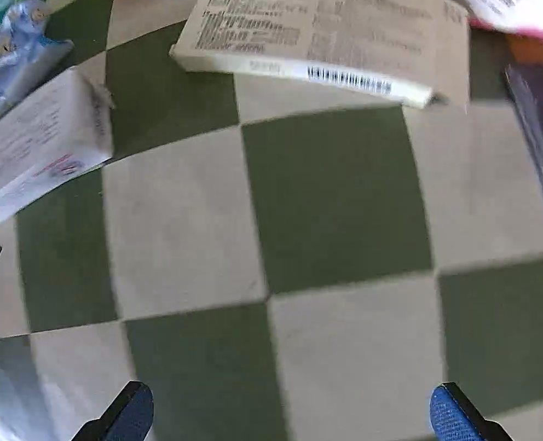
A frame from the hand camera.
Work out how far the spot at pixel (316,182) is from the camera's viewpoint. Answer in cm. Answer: 14.3 cm
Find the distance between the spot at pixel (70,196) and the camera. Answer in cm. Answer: 16.0 cm
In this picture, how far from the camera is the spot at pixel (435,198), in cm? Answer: 13.6 cm
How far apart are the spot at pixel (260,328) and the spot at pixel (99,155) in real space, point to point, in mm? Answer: 115 mm
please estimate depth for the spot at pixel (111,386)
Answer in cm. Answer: 14.6 cm
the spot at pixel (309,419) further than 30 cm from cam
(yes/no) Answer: no
